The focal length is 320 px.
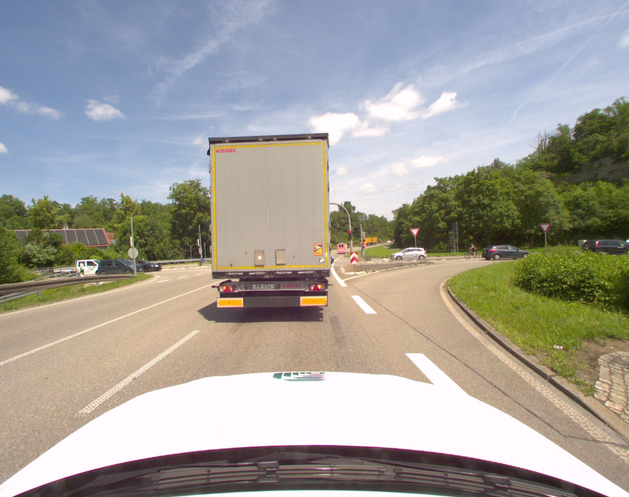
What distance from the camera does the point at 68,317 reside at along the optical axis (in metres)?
7.86

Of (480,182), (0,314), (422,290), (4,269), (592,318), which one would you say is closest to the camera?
(592,318)

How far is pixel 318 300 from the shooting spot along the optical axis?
22.5 ft

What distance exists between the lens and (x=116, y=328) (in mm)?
6444

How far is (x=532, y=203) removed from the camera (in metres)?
51.2

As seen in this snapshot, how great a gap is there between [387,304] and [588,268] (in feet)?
16.9

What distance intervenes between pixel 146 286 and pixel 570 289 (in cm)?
1674

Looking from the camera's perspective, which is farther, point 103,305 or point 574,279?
point 103,305

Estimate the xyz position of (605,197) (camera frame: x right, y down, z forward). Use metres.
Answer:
(51.56, -8.96, 60.78)

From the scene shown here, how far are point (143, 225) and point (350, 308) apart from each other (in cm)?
6283

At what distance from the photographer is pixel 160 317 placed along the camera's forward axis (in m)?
7.64

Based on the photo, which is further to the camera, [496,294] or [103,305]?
[103,305]

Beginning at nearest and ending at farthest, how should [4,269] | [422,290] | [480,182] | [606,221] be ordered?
[422,290]
[4,269]
[480,182]
[606,221]

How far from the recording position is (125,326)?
261 inches

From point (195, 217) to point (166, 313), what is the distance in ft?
178

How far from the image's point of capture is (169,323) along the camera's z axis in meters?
6.94

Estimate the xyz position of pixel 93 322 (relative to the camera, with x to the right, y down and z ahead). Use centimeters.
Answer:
(-519, 171, 718)

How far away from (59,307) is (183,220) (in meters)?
50.4

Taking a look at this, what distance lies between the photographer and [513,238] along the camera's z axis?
2676 inches

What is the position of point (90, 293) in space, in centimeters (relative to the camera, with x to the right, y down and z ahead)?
(-928, 184, 1265)

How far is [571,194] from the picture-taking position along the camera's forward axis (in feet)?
227

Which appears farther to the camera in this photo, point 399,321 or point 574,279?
point 574,279

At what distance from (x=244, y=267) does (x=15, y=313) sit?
7.41 meters
